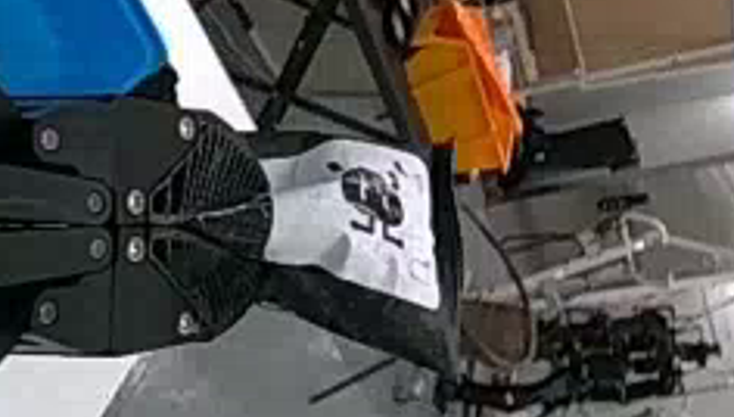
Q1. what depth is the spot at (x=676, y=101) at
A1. Looks like 502.1 centimetres.

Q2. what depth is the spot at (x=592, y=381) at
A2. Looks like 299.9 centimetres.

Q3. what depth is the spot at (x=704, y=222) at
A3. Looks like 503.0 centimetres.

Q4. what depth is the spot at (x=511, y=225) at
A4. Looks like 520.3 centimetres.

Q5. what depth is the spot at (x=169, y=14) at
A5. Looks like 74.4 centimetres.

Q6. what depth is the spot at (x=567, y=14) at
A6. Looks like 349.5 centimetres.

